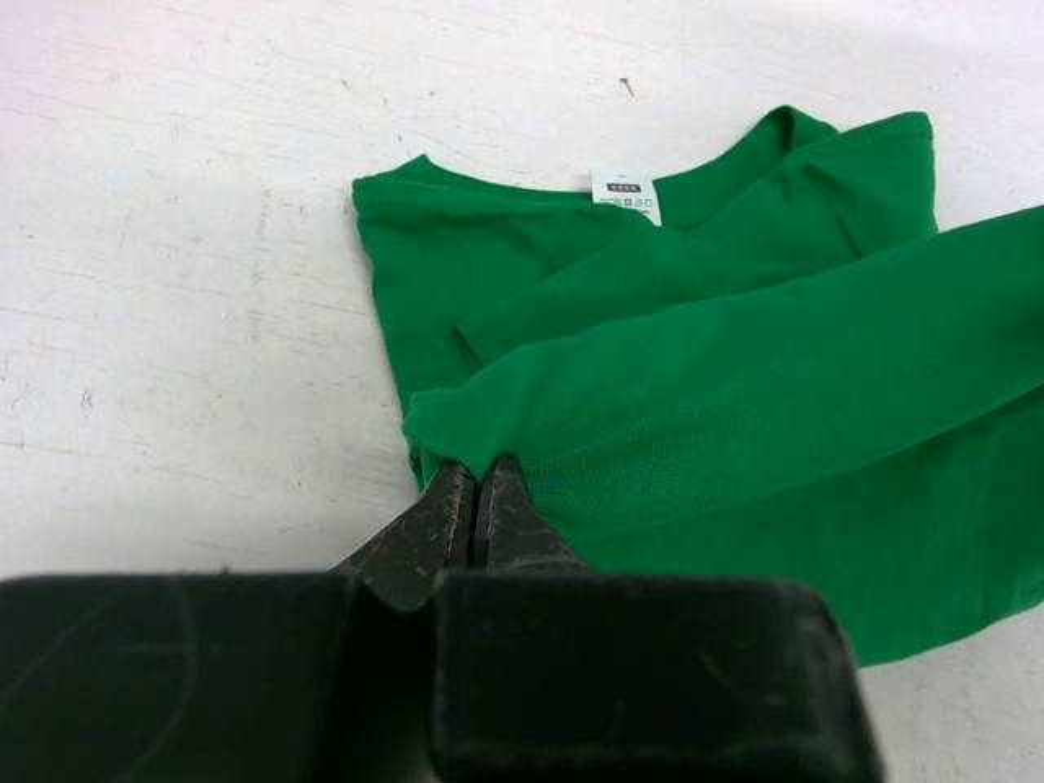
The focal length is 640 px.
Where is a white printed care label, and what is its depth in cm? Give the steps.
Pixel: (625, 191)
Edges: (593, 178), (658, 204)
Size in the image = √((658 − 593)² + (204 − 178)²) = 70 px
Real size ≈ 3.0 cm
Distance = focal length × real size / size in the image = 640 × 3.0 / 70 = 27.4 cm
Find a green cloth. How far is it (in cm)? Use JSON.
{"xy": [827, 428], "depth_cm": 16.3}
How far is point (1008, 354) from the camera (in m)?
0.17
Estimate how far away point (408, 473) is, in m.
0.24
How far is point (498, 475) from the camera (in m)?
0.12
